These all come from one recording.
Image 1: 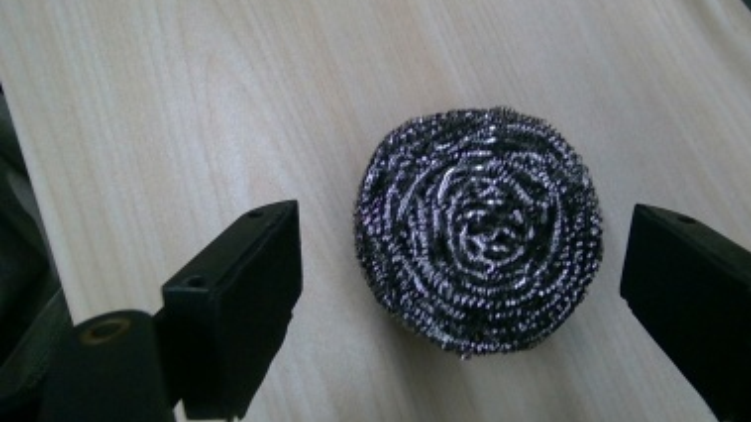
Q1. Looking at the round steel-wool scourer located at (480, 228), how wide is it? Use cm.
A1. around 5.6 cm

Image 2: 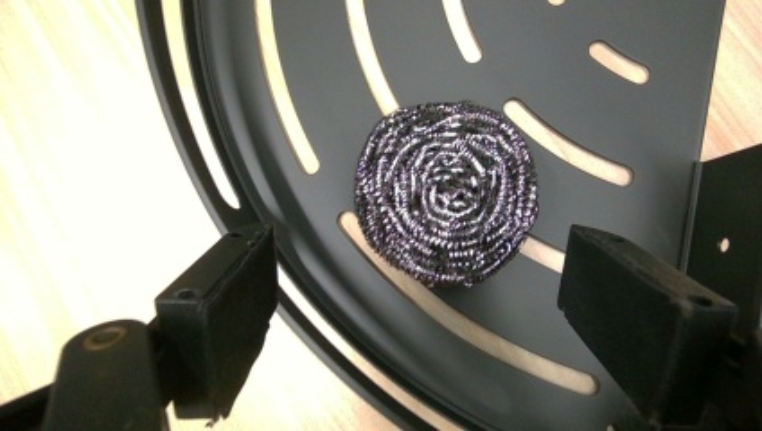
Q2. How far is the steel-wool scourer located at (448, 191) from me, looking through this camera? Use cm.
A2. around 12.0 cm

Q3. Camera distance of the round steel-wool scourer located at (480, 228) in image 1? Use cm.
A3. around 9.5 cm

